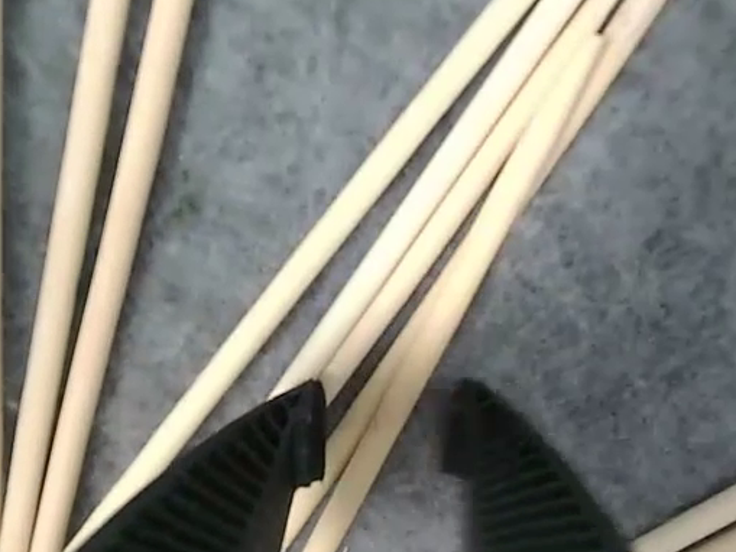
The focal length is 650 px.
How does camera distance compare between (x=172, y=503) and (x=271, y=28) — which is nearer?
(x=172, y=503)

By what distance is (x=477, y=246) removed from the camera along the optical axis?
121 millimetres

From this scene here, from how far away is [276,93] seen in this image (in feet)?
0.382

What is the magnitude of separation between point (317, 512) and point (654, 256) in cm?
8.4

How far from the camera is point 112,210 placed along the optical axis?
0.116 meters

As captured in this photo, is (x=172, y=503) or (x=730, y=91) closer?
(x=172, y=503)

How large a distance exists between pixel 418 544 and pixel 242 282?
65 millimetres

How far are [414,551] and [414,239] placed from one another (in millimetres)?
65

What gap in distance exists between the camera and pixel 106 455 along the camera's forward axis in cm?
12.5

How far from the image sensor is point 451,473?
0.124 meters

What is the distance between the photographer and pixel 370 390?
0.414 ft

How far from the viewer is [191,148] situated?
0.385 feet

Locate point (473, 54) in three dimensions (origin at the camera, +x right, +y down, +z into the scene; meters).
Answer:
(0.018, -0.039, 0.115)

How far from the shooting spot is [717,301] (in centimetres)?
12.8

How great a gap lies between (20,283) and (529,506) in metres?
0.096

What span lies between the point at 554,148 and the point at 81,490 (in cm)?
11.1

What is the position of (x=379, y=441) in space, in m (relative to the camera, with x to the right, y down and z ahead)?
(0.002, 0.033, 0.127)

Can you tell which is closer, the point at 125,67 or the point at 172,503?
the point at 172,503

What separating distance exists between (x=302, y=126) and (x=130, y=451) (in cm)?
7.0

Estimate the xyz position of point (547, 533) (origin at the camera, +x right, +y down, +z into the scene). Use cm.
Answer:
(2.5, 3.6, 8.9)

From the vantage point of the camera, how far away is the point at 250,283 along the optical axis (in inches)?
4.80
